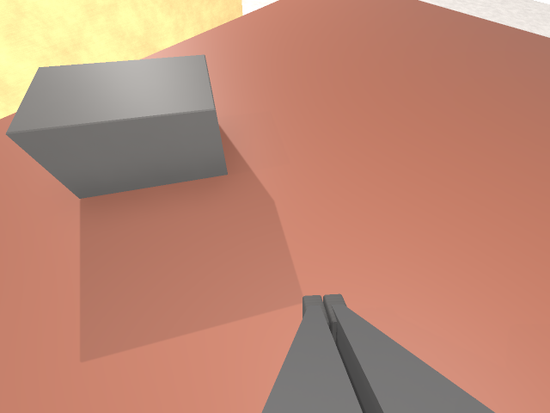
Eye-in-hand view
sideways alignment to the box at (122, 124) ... left by 129 mm
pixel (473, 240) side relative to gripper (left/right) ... right
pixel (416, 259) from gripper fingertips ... 115 mm
